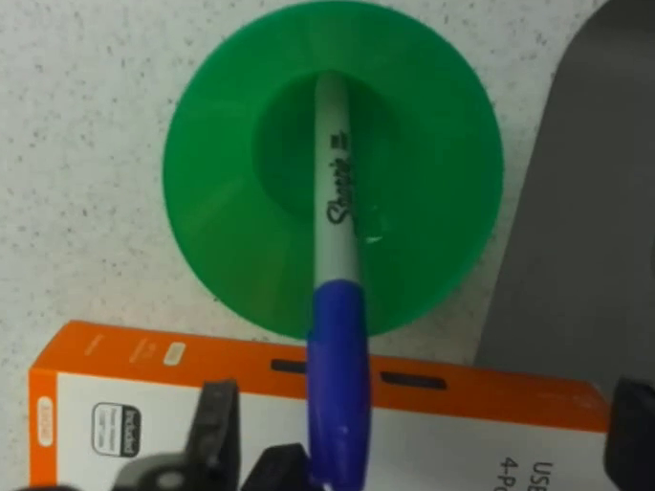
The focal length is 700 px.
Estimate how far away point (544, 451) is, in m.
0.231
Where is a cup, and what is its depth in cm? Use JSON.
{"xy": [214, 164], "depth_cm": 16.5}
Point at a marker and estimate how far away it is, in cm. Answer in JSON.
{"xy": [337, 356], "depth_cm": 15.7}
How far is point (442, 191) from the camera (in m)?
0.164
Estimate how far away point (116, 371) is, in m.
0.227
